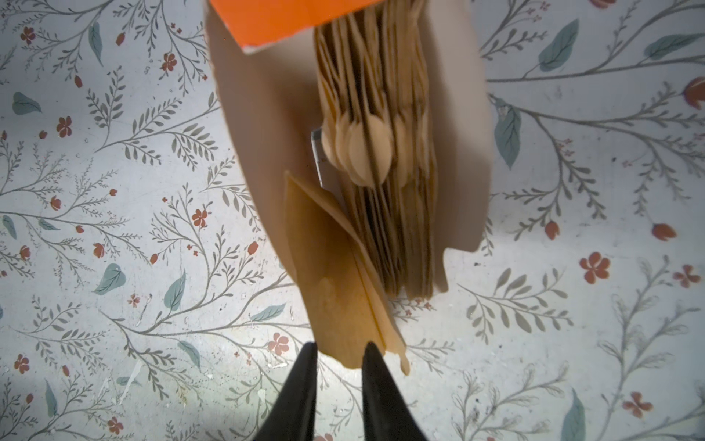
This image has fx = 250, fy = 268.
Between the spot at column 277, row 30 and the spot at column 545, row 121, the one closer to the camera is the spot at column 277, row 30.
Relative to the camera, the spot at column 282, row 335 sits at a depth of 7.1 in.
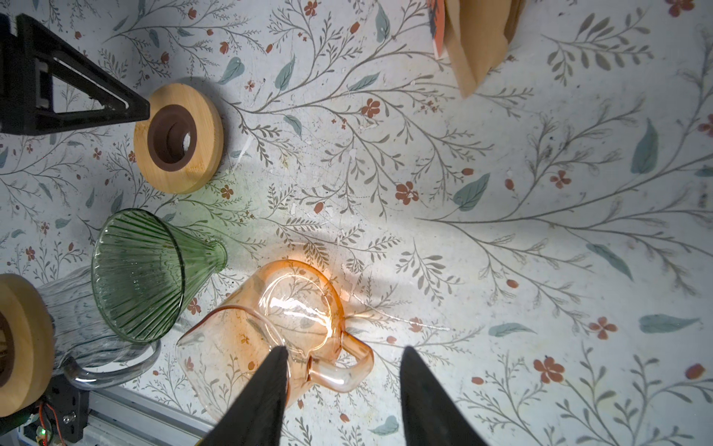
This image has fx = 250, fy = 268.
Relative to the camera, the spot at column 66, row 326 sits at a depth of 8.3 in.
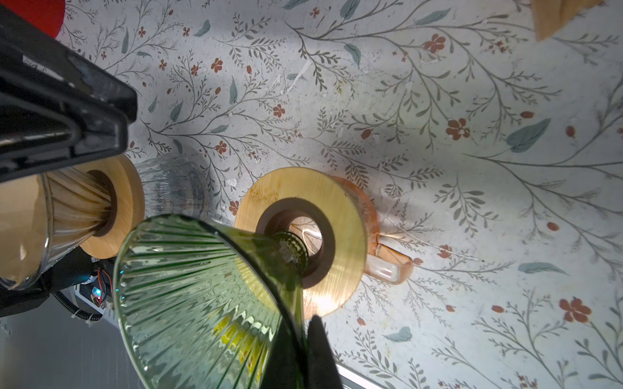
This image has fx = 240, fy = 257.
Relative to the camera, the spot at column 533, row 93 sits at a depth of 7.9 in.
